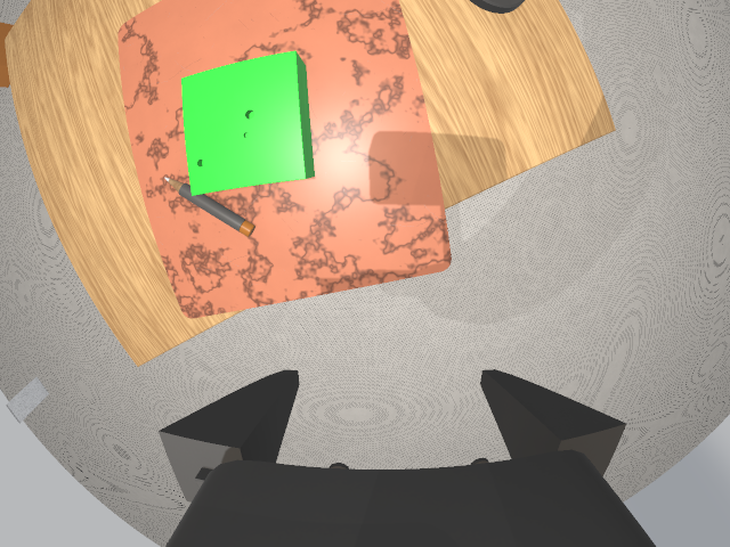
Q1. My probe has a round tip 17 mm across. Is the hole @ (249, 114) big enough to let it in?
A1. No

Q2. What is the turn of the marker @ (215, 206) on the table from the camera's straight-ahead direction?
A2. ~58°

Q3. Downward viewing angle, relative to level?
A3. ~70°

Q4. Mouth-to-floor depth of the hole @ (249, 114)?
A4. ~11 mm

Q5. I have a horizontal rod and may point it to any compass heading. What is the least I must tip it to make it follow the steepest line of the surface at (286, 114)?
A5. ~0°

